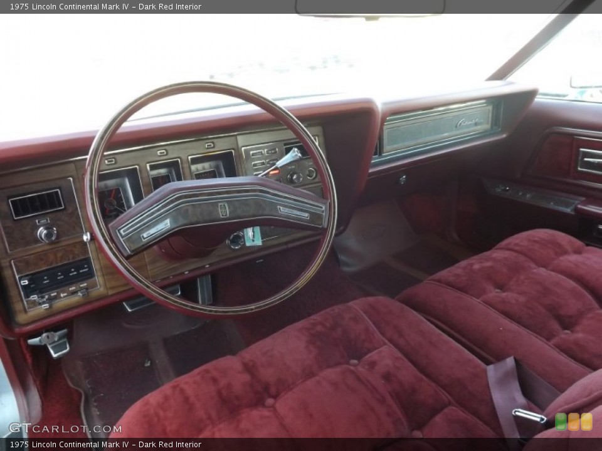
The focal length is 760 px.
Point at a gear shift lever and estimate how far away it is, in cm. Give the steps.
Position in the image: (284, 161)
Endpoints: (258, 176), (300, 151)
Apparent size = sqrt((300 - 258)^2 + (176 - 151)^2) = 49 px
True size ≈ 8.7 cm
Distance from the camera = focal length * true size / apparent size = 760 * 8.7 / 49 = 134.9 cm
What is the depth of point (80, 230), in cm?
133.8
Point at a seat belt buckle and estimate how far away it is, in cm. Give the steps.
Position in the image: (529, 416)
Endpoints: (512, 411), (547, 420)
Apparent size = sqrt((547 - 512)^2 + (420 - 411)^2) = 36 px
True size ≈ 5.1 cm
Distance from the camera = focal length * true size / apparent size = 760 * 5.1 / 36 = 107.7 cm
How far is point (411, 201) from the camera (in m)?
2.221
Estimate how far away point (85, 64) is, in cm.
149.3
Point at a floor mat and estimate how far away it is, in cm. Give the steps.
Position in the image: (138, 356)
Endpoints: (69, 381), (231, 322)
Apparent size = sqrt((231 - 69)^2 + (381 - 322)^2) = 172 px
True size ≈ 37.3 cm
Distance from the camera = focal length * true size / apparent size = 760 * 37.3 / 172 = 164.8 cm
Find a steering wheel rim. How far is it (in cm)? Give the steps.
Position in the image: (123, 262)
Endpoints: (84, 177), (336, 218)
Apparent size = sqrt((336 - 84)^2 + (218 - 177)^2) = 255 px
True size ≈ 39.7 cm
Distance from the camera = focal length * true size / apparent size = 760 * 39.7 / 255 = 118.3 cm
